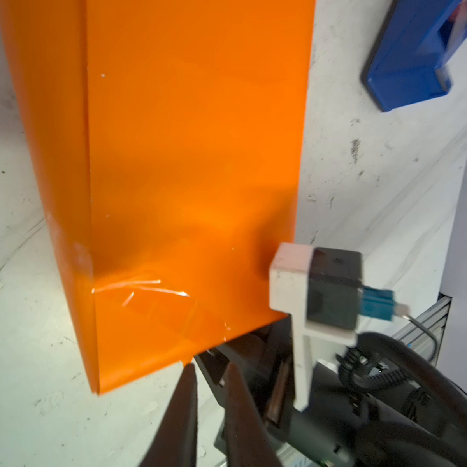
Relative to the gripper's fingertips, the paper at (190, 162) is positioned 1.0 centimetres left, 5.9 centimetres up and 6.4 centimetres forward.
